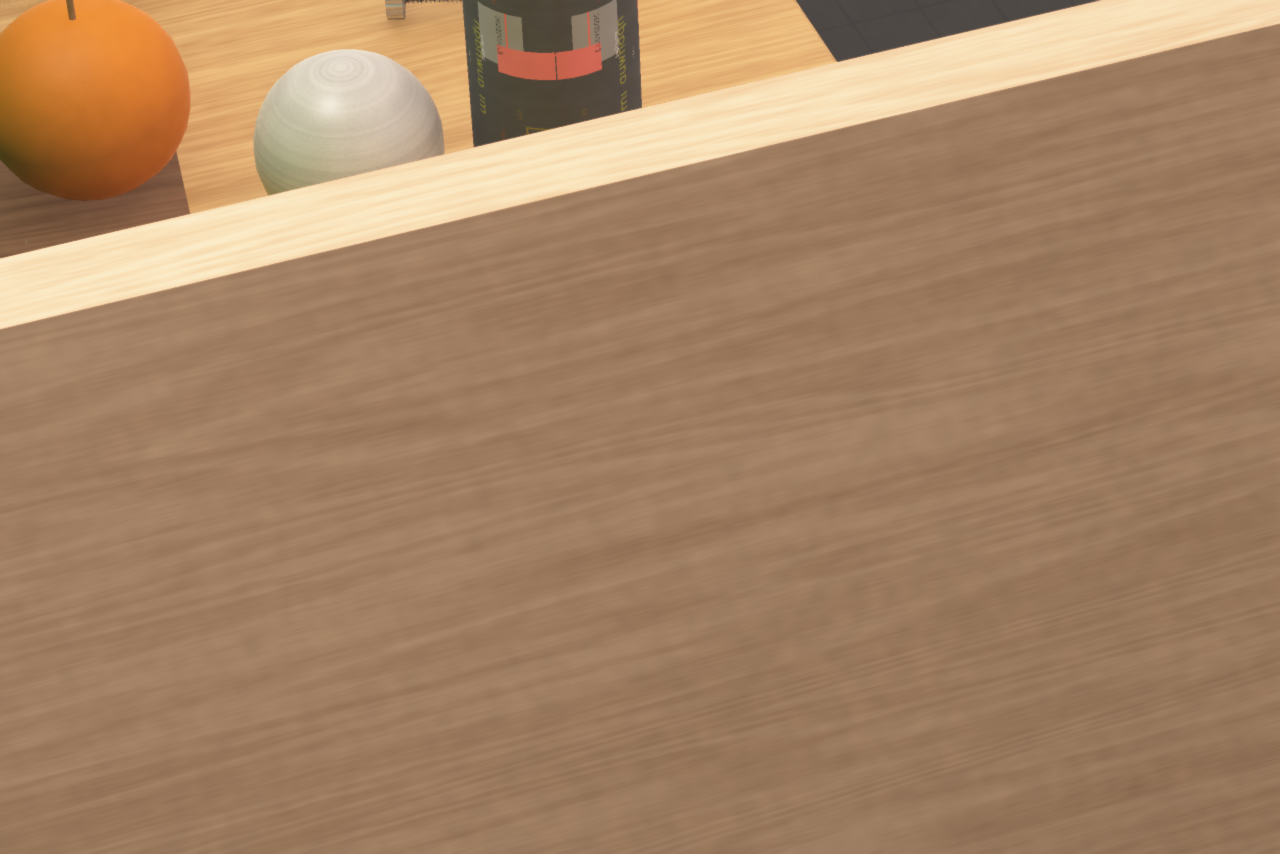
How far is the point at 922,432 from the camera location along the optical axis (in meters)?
0.770

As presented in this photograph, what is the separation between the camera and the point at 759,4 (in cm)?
142.9

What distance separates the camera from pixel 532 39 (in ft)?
4.180

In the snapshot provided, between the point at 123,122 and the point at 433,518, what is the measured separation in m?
0.598

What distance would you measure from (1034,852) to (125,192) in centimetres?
57.4

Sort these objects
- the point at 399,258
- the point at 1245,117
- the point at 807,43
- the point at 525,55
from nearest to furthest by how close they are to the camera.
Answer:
the point at 399,258 < the point at 1245,117 < the point at 525,55 < the point at 807,43

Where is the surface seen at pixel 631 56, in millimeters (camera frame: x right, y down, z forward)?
(-3, -128, 1300)

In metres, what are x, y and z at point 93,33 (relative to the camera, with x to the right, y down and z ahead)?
(-0.191, -0.137, 1.311)

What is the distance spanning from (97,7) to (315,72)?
3.48 inches

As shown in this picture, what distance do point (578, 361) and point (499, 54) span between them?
22.46 inches

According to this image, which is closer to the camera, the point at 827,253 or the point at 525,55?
the point at 827,253

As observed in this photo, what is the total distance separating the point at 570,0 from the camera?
1264 millimetres

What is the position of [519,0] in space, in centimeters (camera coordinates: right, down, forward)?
(-4.1, -14.3, 126.4)

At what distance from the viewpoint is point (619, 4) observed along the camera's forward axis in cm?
127.9

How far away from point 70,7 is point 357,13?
0.499ft

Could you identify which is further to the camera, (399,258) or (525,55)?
(525,55)

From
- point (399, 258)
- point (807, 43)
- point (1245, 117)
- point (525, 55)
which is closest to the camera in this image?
point (399, 258)

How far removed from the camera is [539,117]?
4.251ft

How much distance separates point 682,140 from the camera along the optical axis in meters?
0.710

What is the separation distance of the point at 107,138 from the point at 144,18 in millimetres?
50

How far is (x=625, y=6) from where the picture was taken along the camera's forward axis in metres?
1.283

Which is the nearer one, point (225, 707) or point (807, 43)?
point (225, 707)

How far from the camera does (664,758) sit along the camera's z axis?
0.806 meters
